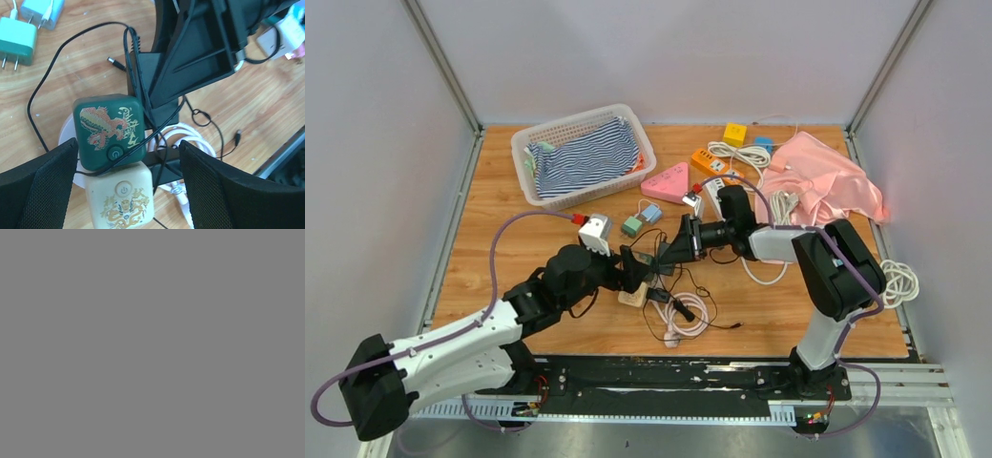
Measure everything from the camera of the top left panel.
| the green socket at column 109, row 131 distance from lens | 15.8 cm |
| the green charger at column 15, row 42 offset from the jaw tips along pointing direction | 13.0 cm |
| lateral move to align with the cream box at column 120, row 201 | 0.5 cm to the left |
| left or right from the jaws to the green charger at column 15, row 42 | Left |
